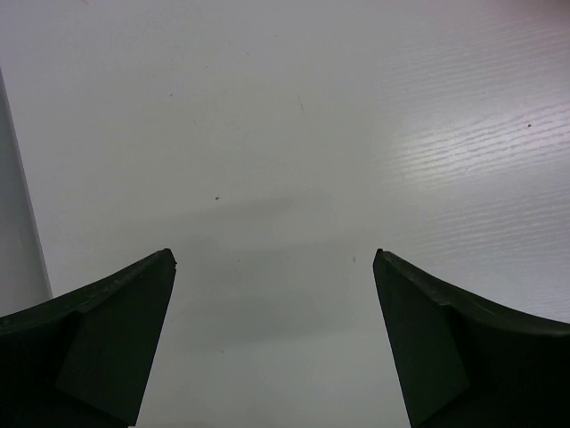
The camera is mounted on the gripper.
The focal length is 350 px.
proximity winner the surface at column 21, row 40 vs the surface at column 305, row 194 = the surface at column 305, row 194
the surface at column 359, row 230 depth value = 0.28 metres
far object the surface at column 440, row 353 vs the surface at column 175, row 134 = the surface at column 175, row 134
